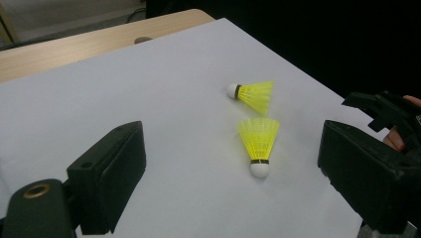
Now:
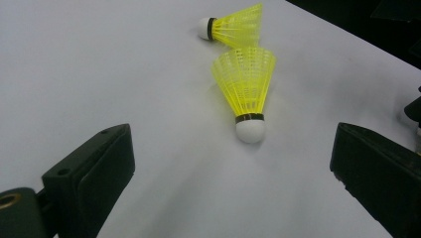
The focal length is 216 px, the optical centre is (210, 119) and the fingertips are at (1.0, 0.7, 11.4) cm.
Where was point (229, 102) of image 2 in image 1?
[247, 149]
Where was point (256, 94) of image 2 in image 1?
[265, 147]
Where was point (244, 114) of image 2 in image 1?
[256, 159]
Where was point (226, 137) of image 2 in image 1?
[243, 172]
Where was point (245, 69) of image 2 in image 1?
[260, 131]
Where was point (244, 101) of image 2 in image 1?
[257, 151]
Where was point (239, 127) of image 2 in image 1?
[253, 167]
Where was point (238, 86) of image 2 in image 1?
[254, 141]
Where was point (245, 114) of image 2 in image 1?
[257, 159]
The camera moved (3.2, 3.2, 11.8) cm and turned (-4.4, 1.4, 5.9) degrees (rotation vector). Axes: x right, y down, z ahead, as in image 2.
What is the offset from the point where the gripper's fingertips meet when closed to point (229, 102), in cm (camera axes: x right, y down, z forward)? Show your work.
Same point in image 1: (247, 149)
Lens distortion: small
Corrected for the turn = (247, 149) rotated by (4.4, -1.4, -5.9) degrees = (243, 129)
Parallax in y = 129 - 102 = 27 px
Pixels from centre = 129 - 119 = 10 px
Depth = (focal length · move down - pixels from centre · move ahead) / parallax = (216 · 3.2 - 10 · 11.8) / 27 = (691.2 - 118) / 27 = 573.2 / 27 = 21.2 cm
Right of the camera = (x - centre x) · depth / focal length = (229 - 210) · 21.2 / 216 = 1.9 cm
Down from the camera = (y - centre y) · depth / focal length = (102 - 119) · 21.2 / 216 = -1.7 cm
From the fingertips = (right, down, depth) - fingertips = (1.9, -1.7, 21.2) - (1.0, 0.7, 11.4) = (0.9, -2.4, 9.8) cm
Would the fingertips close on that exact spot? no
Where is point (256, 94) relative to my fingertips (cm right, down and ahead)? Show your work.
Same point in image 1: (265, 147)
Lens distortion: small
Corrected for the turn = (265, 147) rotated by (4.4, -1.4, -5.9) degrees = (261, 125)
Parallax in y = 125 - 94 = 31 px
Pixels from centre = 125 - 119 = 6 px
Depth = (focal length · move down - pixels from centre · move ahead) / parallax = (216 · 3.2 - 6 · 11.8) / 31 = (691.2 - 70.8) / 31 = 620.4 / 31 = 20.0 cm
Right of the camera = (x - centre x) · depth / focal length = (256 - 210) · 20.0 / 216 = 4.3 cm
Down from the camera = (y - centre y) · depth / focal length = (94 - 119) · 20.0 / 216 = -2.3 cm
From the fingertips = (right, down, depth) - fingertips = (4.3, -2.3, 20.0) - (1.0, 0.7, 11.4) = (3.3, -3.0, 8.6) cm
Would the fingertips close on that exact spot? no
